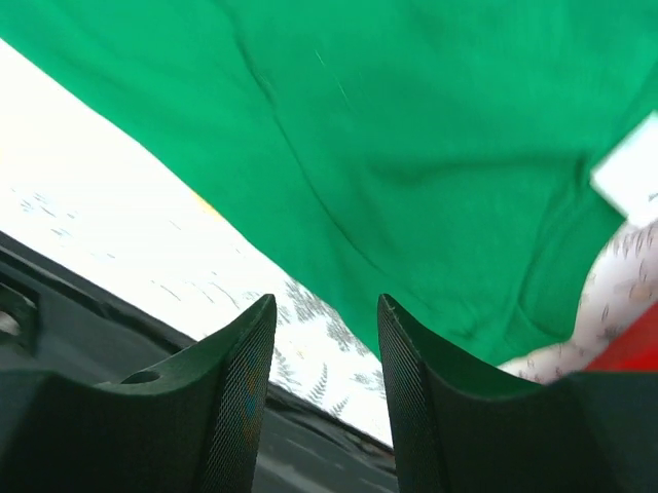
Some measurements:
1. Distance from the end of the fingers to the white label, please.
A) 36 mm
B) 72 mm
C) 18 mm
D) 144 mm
D)
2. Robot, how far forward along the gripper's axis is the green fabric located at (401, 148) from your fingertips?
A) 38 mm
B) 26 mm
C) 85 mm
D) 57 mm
C)
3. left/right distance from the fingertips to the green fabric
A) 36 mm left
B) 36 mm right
B)
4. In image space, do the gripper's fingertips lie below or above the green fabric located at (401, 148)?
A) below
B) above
A)
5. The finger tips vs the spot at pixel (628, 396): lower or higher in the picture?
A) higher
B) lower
A)
